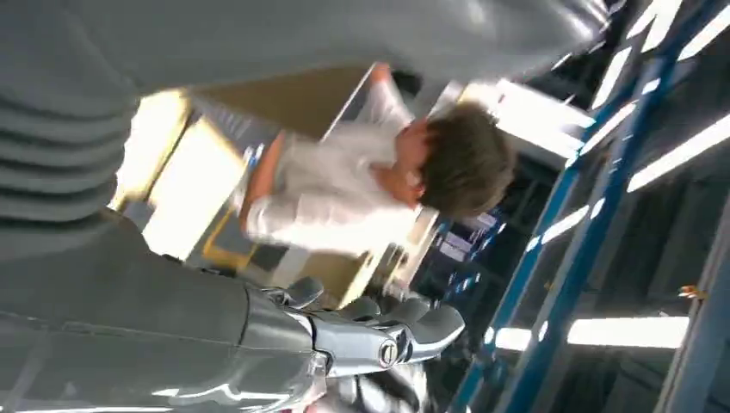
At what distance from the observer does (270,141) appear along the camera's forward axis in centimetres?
71.6

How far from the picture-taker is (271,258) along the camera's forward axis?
8.744 ft
